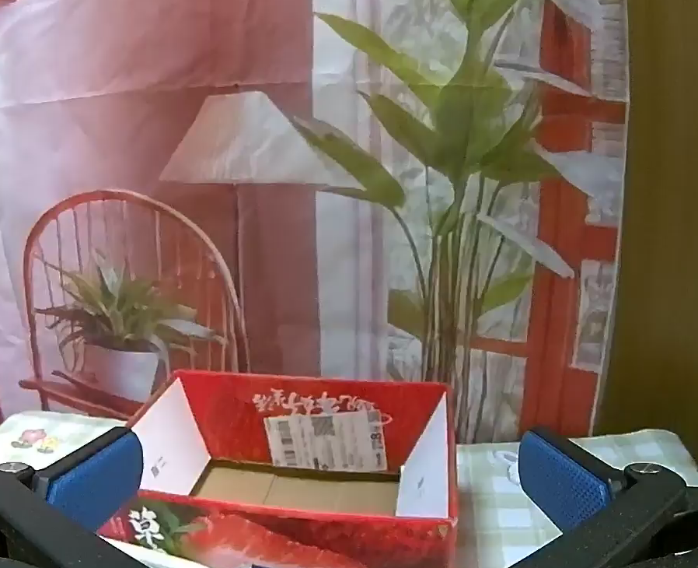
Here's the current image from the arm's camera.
Query: Given the point at column 8, row 506 and the point at column 684, row 271, return the one farther from the camera.
Result: My answer is the point at column 684, row 271.
Query: Order the point at column 527, row 209 and the point at column 675, row 506 by distance to the camera: which is closest?
Result: The point at column 675, row 506.
Query: Along the viewing direction, how far away is the point at column 525, row 212?
Result: Approximately 687 millimetres.
Query: Now find how far the point at column 8, row 506 is from the point at column 684, row 271.
Result: Just about 795 millimetres.
Query: How far away from the viewer does the point at column 68, row 97 sit?
Result: 763 millimetres, roughly.
Query: i need the depth for the point at column 453, row 334
Result: That's 751 millimetres.
